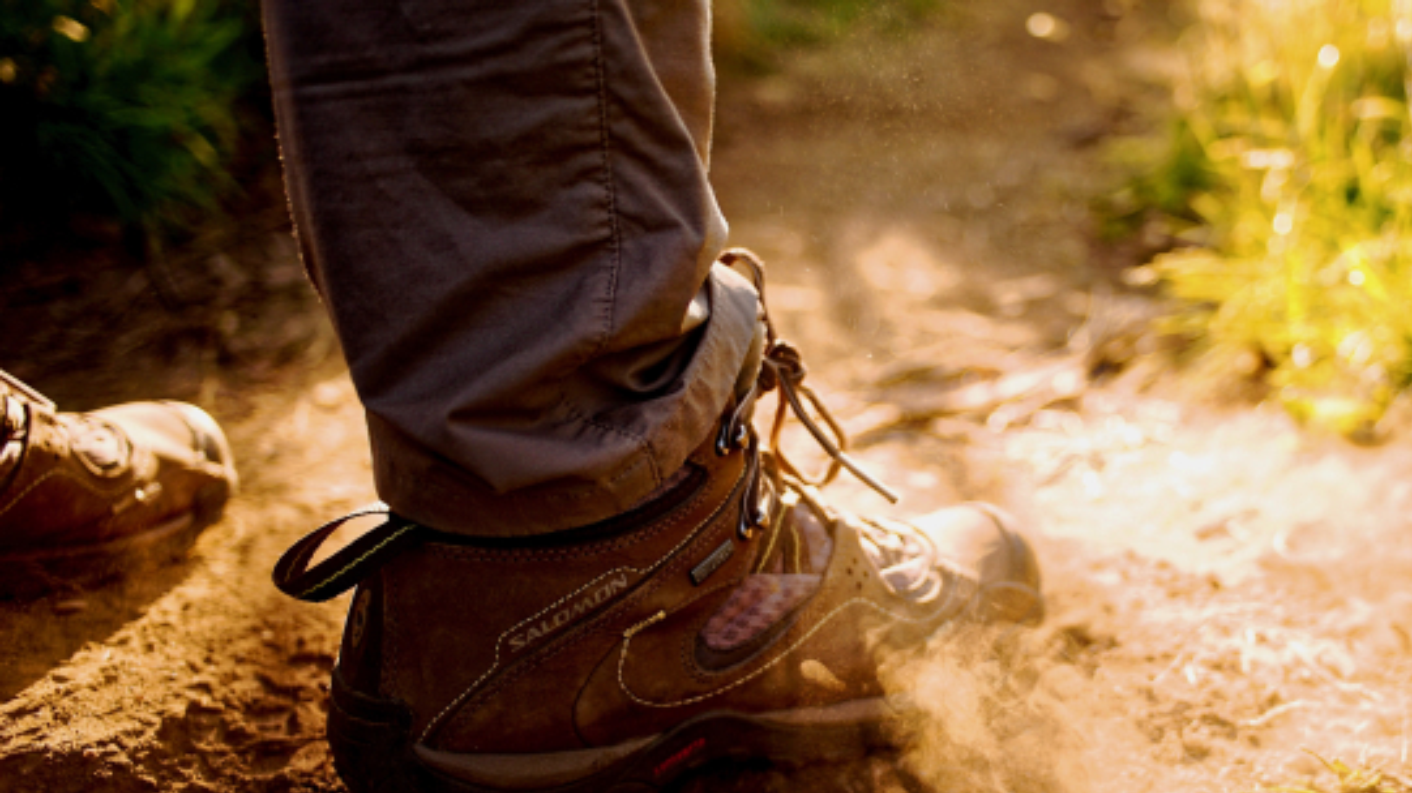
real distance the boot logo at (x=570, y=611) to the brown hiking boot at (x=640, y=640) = 3.1 centimetres.
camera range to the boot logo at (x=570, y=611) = 40.7 centimetres.
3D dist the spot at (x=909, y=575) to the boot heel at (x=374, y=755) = 22.4 centimetres.
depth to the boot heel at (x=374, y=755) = 41.2 centimetres.
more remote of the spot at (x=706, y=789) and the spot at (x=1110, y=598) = The spot at (x=1110, y=598).
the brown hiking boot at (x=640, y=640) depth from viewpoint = 42.4 centimetres.
